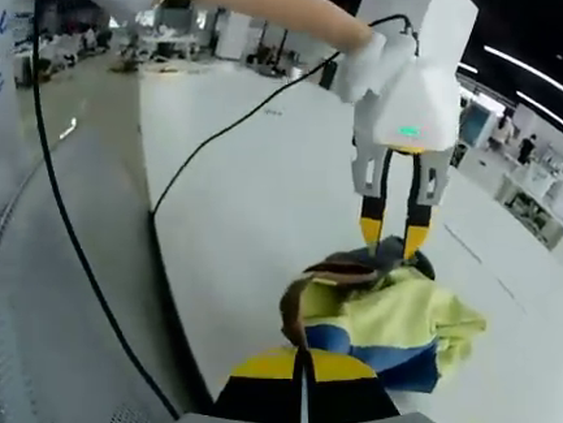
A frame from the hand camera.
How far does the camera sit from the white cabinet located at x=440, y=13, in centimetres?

around 205 cm

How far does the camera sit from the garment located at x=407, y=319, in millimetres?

around 223 mm

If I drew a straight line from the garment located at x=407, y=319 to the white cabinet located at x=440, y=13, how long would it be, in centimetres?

around 332 cm

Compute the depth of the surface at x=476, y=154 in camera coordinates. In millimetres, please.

around 1937 mm

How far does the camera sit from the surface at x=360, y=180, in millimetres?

around 239 mm

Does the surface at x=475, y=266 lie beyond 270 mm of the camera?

yes

